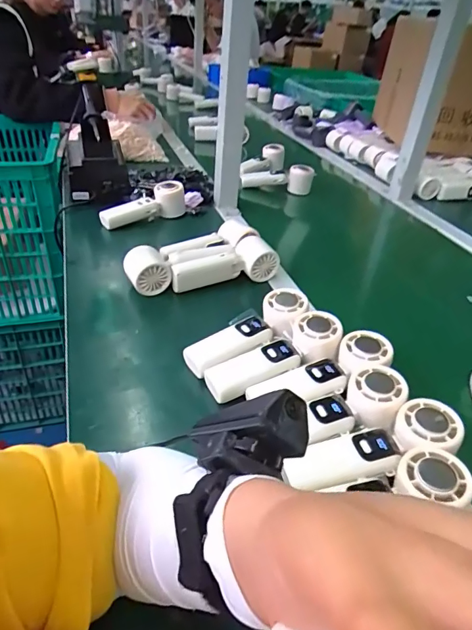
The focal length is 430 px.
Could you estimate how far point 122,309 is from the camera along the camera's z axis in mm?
597

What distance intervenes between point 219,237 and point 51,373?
82.0 cm

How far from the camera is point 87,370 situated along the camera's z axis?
0.494m

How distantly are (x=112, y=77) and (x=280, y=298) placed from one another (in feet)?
6.222

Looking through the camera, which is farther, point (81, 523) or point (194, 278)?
point (194, 278)

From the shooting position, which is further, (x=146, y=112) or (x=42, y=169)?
(x=146, y=112)

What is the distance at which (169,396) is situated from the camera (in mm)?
470

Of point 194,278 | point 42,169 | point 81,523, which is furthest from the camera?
point 42,169

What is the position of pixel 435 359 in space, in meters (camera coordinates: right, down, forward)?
(0.339, 0.075, 0.728)

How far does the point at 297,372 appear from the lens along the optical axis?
47.1 centimetres

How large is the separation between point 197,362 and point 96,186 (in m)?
0.556

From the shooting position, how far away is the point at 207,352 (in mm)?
494

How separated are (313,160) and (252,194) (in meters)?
0.462

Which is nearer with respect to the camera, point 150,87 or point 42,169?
point 42,169

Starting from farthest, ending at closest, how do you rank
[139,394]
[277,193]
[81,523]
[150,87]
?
[150,87] → [277,193] → [139,394] → [81,523]

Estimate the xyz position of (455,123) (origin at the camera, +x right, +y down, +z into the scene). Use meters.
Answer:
(0.572, -0.499, 1.118)

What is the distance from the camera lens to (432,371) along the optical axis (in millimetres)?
725

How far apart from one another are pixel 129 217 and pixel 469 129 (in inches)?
36.49

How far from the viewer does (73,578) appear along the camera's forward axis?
0.227 metres

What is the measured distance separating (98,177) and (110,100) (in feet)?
1.629

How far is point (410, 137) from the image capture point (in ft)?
3.093

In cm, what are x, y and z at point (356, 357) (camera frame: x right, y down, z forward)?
(13.0, 4.6, 46.0)

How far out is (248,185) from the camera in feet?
3.368
